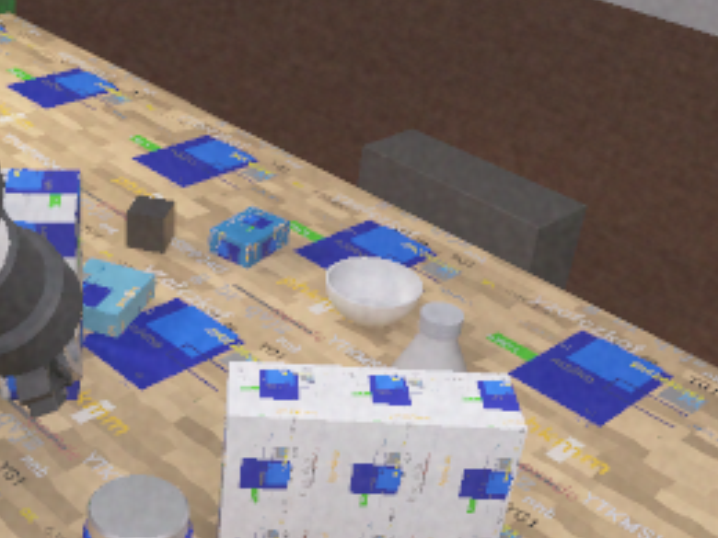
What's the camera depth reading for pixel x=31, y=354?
57.0 cm
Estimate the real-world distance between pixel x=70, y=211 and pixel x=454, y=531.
39.2 cm
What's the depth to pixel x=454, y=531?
71.0 cm
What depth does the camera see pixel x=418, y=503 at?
69.6 cm
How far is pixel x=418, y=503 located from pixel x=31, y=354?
26.2 cm
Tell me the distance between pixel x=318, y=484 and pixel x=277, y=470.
2.8 cm
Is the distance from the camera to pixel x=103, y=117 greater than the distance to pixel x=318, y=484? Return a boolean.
True
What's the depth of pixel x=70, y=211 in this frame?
87.4 cm
